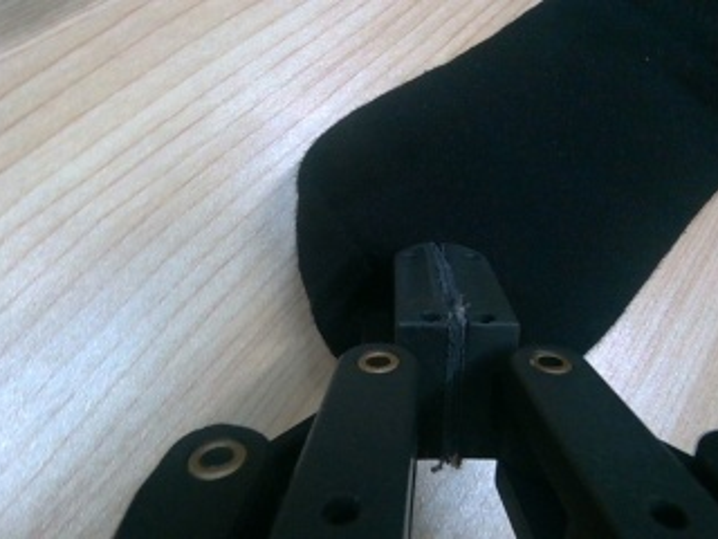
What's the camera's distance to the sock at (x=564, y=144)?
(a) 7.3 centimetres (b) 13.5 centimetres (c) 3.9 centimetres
b
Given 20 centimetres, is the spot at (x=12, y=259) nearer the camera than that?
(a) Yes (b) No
a
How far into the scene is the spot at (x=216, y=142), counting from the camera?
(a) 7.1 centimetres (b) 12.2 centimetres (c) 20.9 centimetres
b
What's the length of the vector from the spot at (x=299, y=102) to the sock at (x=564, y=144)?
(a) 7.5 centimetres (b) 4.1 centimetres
a
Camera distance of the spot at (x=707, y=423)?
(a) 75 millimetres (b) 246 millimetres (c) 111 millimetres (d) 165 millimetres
c
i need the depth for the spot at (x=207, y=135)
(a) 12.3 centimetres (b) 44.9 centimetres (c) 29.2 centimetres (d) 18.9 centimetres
a
